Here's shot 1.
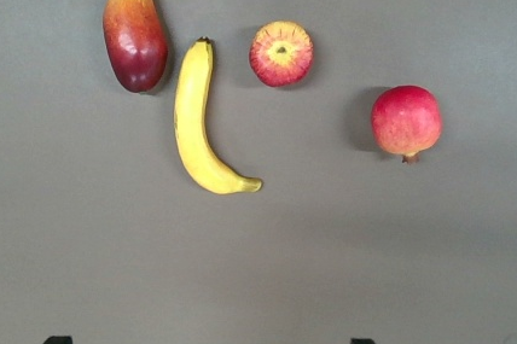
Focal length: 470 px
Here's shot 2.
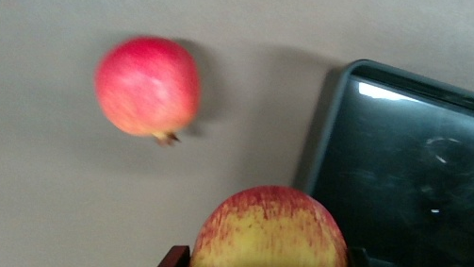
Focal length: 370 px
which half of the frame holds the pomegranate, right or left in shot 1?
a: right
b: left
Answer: a
